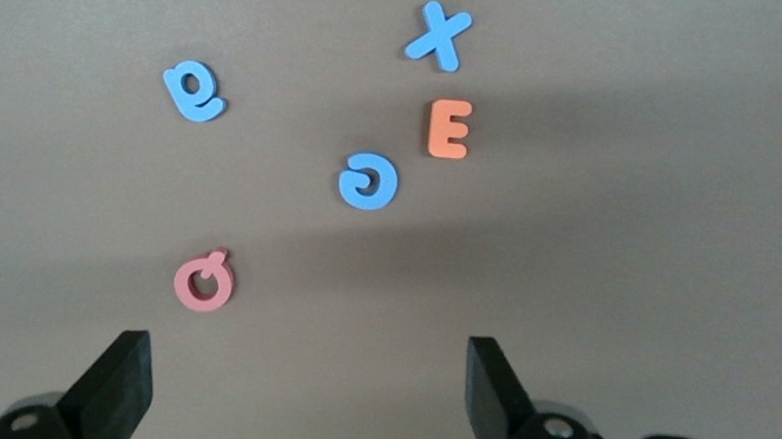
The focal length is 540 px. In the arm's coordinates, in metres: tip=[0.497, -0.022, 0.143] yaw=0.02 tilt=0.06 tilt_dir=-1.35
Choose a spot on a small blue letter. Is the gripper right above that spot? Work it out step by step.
Small blue letter: pixel (353, 179)
Where the gripper would land: (322, 229)
Offset right in the image: about 0.018 m
Offset up in the image: about 0.031 m
Image right, in the arm's axes = (cos(yaw), sin(yaw)) = (cos(0.02), sin(0.02)) = (1.000, 0.020)
Image up, in the arm's axes = (-sin(yaw), cos(yaw)) = (-0.020, 1.000)
Move = offset right * image right + offset up * image up = 0.018 * (1.000, 0.020) + 0.031 * (-0.020, 1.000) = (0.017, 0.031) m
Target = tip + move = (0.497, -0.022) + (0.017, 0.031) = (0.514, 0.009) m
Length of the move = sqrt(0.017^2 + 0.031^2) = 0.035 m
Lined up (within 0.02 m)? 0.035 >= 0.02, so no
